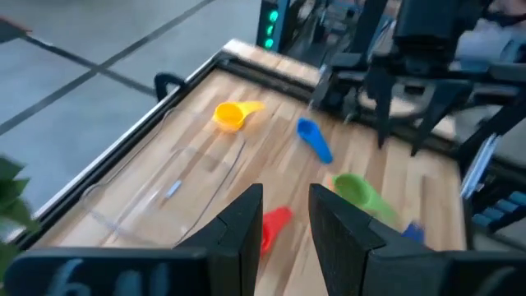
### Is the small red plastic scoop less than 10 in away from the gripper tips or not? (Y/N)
N

